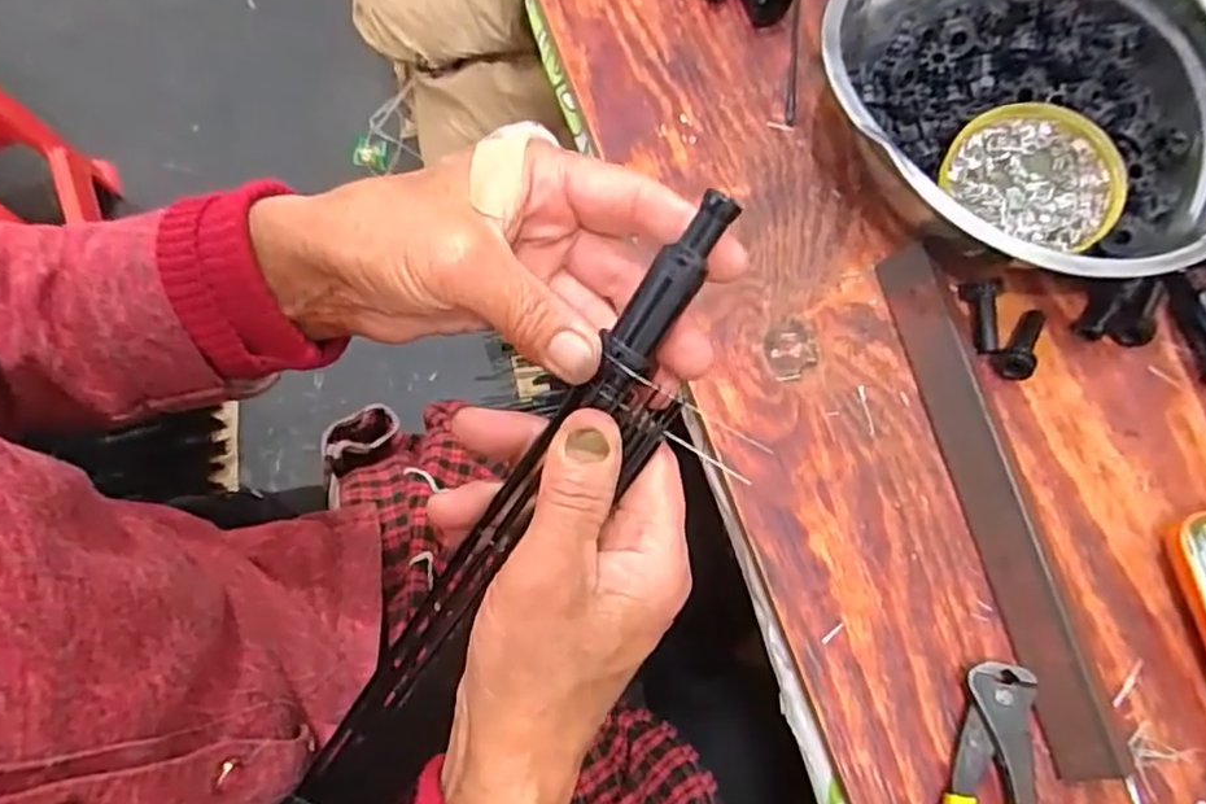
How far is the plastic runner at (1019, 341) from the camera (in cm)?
39.0
